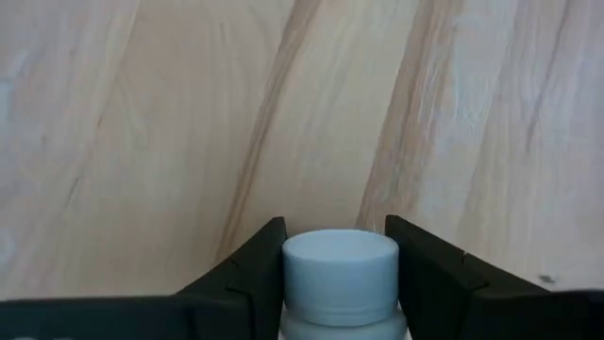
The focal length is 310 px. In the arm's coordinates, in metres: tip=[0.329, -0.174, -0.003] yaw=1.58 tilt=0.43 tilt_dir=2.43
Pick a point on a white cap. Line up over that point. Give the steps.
White cap: pixel (341, 261)
Where the gripper would land: (332, 226)
Offset right in the image ≈ -0.011 m, after correcting for the viewing angle (in raw pixels, the point is right of the landing spot)
Offset up in the image ≈ -0.001 m
Image right, in the arm's axes = (cos(yaw), sin(yaw)) = (cos(1.58), sin(1.58)) = (-0.009, 1.000)
Image up, in the arm's axes = (-sin(yaw), cos(yaw)) = (-1.000, -0.009)
Move = offset right * image right + offset up * image up = -0.011 * (-0.009, 1.000) + (-0.001) * (-1.000, -0.009) = (0.001, -0.011) m
New position = tip + move = (0.329, -0.174) + (0.001, -0.011) = (0.330, -0.185) m
Distance to move = sqrt(0.001^2 + (-0.011)^2) = 0.011 m
Lined up before the move (within 0.02 m)? 0.011 < 0.02, so yes
